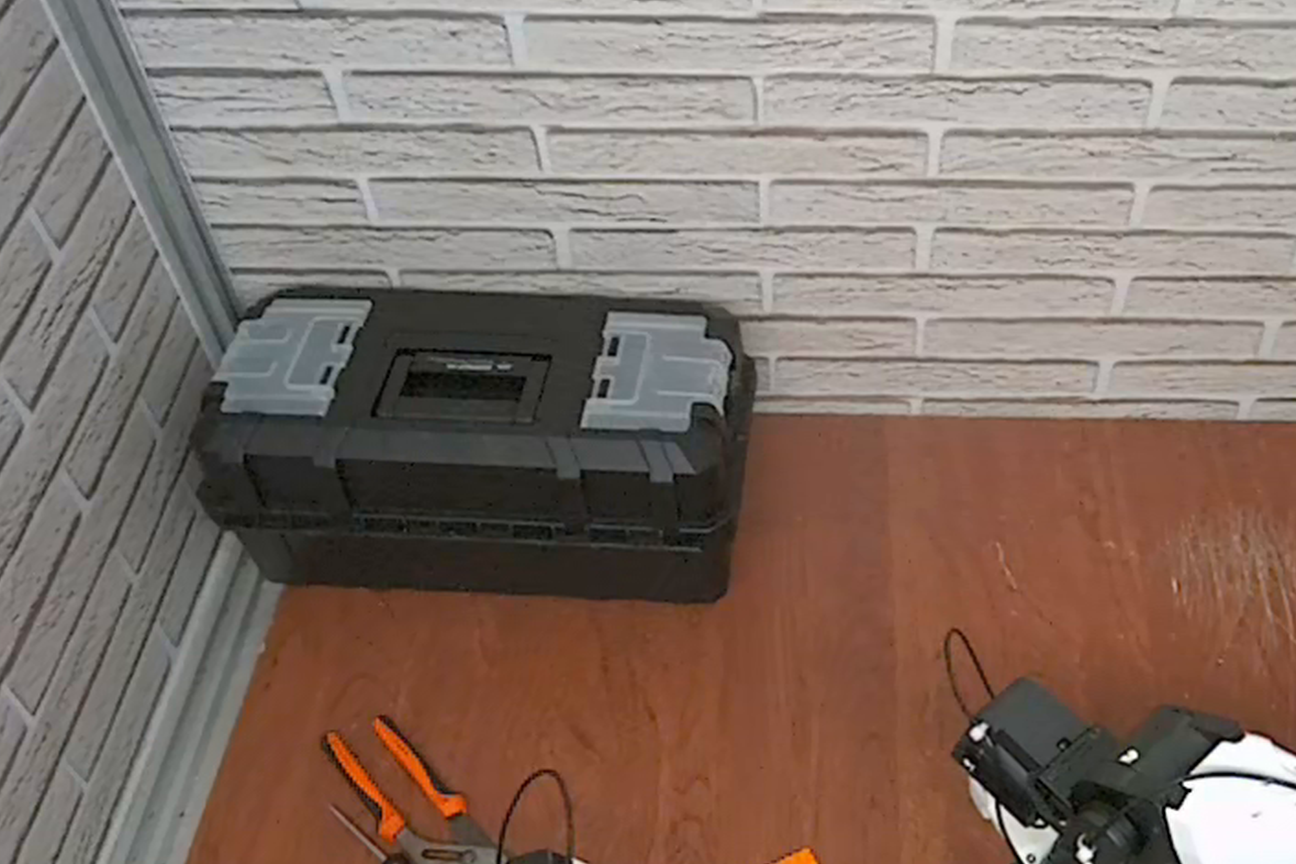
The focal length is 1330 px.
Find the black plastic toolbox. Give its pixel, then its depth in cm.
(485, 441), 98.4 cm
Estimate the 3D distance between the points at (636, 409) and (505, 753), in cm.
28.0
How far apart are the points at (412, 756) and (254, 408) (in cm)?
28.9
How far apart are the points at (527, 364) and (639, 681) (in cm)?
26.4
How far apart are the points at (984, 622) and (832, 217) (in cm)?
35.9
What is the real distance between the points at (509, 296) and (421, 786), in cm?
43.4
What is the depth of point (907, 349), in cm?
120.2
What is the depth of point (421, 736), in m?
1.024
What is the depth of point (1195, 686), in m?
1.060
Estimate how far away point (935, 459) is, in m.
1.226
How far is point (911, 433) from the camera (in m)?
1.240
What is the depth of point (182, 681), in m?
1.113
